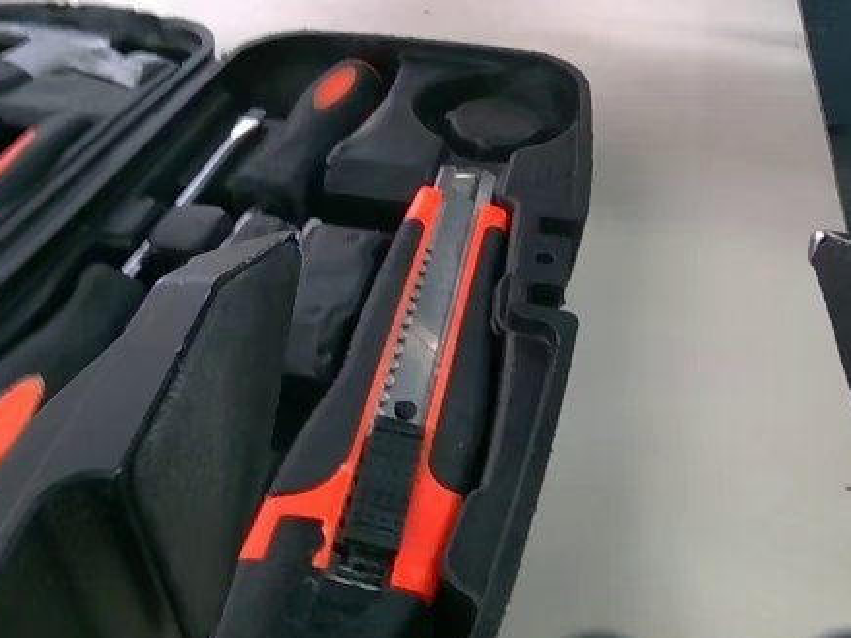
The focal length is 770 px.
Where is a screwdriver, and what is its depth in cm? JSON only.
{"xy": [276, 183], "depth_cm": 23.4}
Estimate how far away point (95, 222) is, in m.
0.220
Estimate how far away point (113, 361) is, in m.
0.067
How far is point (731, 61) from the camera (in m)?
0.358
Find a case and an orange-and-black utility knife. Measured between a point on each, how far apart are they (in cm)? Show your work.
Case: at (86, 557), depth ≈ 5.8 cm
Orange-and-black utility knife: at (340, 557), depth ≈ 14.9 cm
Gap in the image plane ≈ 4.0 cm
Depth gap = 14.9 - 5.8 = 9.1 cm
Total distance = √(gap in the image plane² + depth gap²) = √(4.0² + 9.1²) = 9.9 cm
